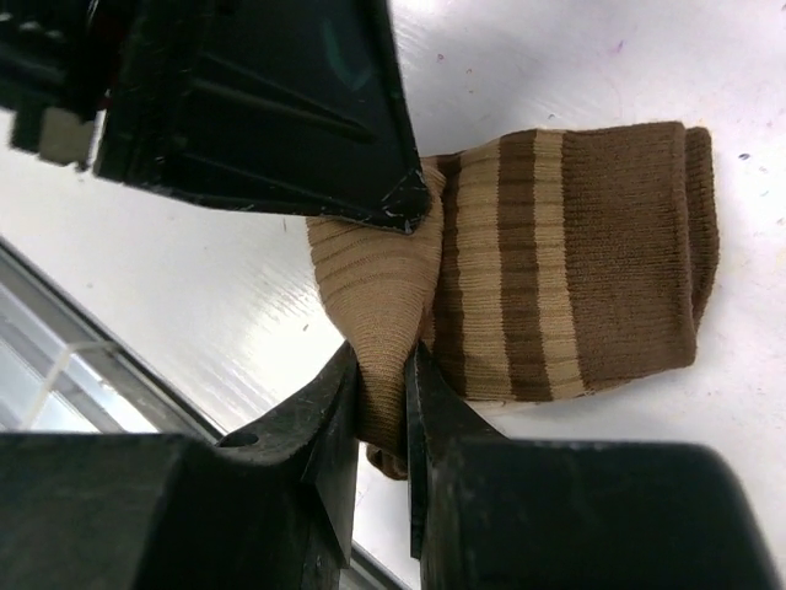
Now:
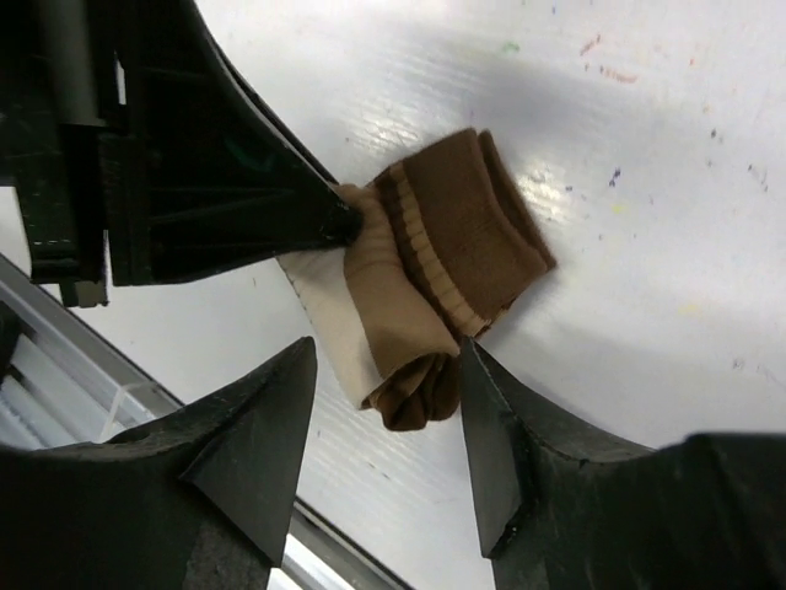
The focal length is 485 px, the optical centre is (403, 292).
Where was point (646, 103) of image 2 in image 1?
out of view
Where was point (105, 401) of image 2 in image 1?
[39, 361]
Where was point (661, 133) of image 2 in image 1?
out of view
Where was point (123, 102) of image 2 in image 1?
out of view
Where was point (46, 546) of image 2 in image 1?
on the gripper
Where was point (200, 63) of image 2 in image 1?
moved
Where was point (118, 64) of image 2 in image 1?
out of view
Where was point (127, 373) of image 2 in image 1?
[77, 327]
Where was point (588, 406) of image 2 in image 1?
[743, 430]
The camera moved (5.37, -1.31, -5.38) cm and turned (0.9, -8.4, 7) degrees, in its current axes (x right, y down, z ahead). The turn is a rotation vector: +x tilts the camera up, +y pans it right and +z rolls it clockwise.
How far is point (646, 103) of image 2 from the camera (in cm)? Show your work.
In image 1: out of view, so can't triangulate
Depth by eye ≈ 17.2 cm
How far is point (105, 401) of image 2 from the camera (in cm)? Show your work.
In image 1: (39, 361)
Lens distortion: small
Without the rotation = (39, 361) rotated by (-0.9, 8.4, -7) degrees = (149, 398)
Parallax in x = 149 − 105 = 44 px
Pixels from centre = 149 − 403 = -254 px
Depth = (focal length × move right − pixels from centre × move ahead) / parallax = (485 × 5.37 − (-254) × (-5.38)) / 44 = (2604.45 − 1366.52) / 44 = 1237.93 / 44 = 28.1 cm
